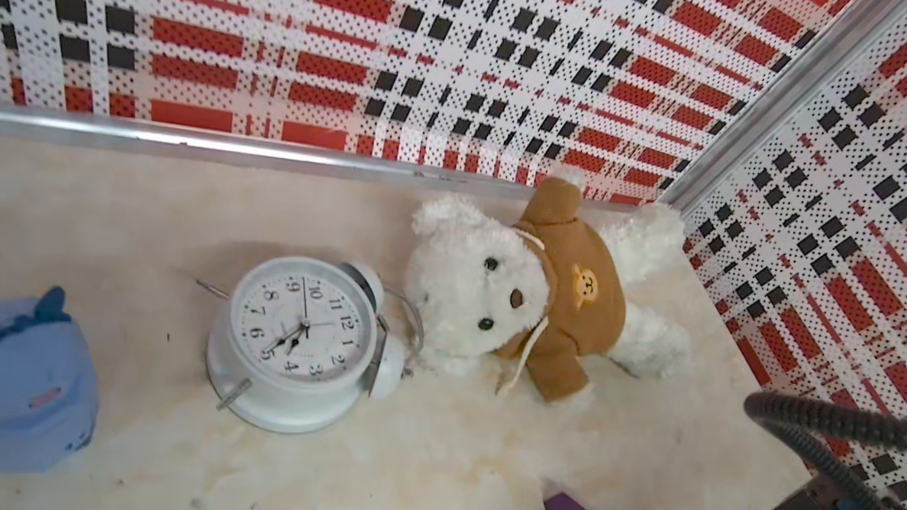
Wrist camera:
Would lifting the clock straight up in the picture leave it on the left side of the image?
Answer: yes
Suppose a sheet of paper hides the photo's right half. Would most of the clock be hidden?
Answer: no
